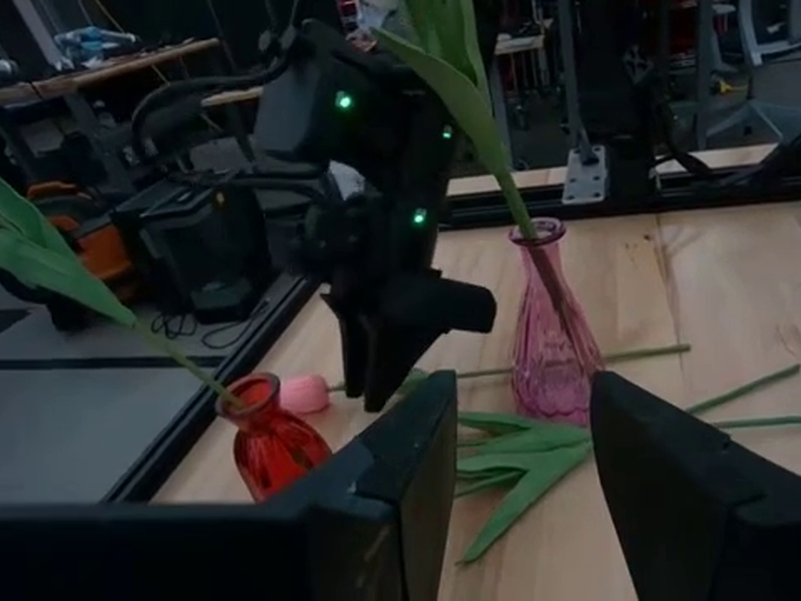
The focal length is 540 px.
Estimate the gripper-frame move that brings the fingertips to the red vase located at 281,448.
left: 0.130 metres, down: 0.133 metres and forward: 0.173 metres
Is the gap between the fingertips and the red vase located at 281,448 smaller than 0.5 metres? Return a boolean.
true
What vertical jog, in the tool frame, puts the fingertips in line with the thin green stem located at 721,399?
down: 0.136 metres
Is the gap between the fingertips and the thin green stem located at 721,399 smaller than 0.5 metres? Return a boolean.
true
